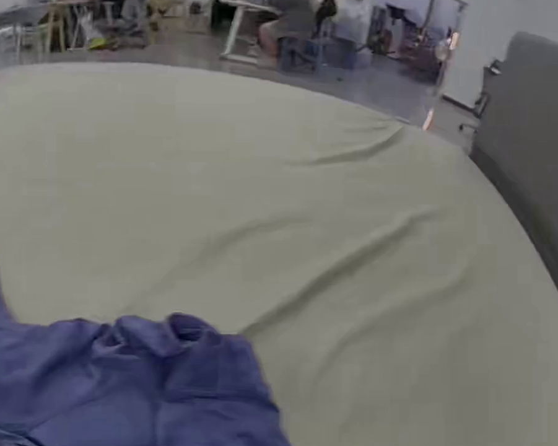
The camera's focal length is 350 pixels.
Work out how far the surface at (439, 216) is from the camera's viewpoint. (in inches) 25.3 in or so.
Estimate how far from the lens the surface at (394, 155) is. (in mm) The depth is 840 mm.
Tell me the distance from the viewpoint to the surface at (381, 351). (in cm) About 34.1 cm from the camera.
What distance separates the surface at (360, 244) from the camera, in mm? Close to 480 mm.
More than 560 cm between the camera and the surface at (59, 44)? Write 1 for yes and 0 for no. 0
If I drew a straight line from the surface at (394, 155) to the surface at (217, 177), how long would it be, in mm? Just about 491 mm.
